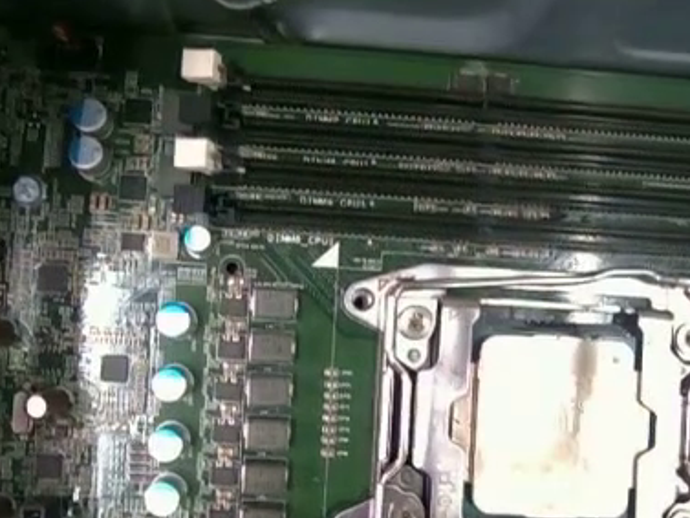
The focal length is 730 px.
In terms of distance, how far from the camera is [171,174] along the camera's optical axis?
0.179 meters

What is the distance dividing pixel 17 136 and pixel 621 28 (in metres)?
0.147

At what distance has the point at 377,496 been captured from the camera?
0.173m

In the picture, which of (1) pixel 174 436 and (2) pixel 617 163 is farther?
(2) pixel 617 163

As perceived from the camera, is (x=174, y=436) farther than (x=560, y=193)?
No

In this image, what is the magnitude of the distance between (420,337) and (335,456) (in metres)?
0.036

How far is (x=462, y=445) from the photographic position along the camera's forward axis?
0.174 metres

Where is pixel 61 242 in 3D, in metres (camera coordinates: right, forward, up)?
(-0.070, 0.177, 0.004)

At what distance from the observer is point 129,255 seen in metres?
0.178

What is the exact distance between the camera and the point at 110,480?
172mm

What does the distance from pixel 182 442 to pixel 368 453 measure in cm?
4.6

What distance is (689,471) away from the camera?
0.586 ft

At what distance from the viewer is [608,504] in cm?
17.4

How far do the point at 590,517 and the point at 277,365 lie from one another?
85mm

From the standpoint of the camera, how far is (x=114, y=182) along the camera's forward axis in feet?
0.589

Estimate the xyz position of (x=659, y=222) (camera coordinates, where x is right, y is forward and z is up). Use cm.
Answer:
(8.1, 18.8, 0.9)

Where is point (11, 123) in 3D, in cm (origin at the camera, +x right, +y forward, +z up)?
(-8.2, 17.9, 3.3)

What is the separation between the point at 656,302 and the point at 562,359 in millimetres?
30

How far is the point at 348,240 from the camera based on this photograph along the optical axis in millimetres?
183
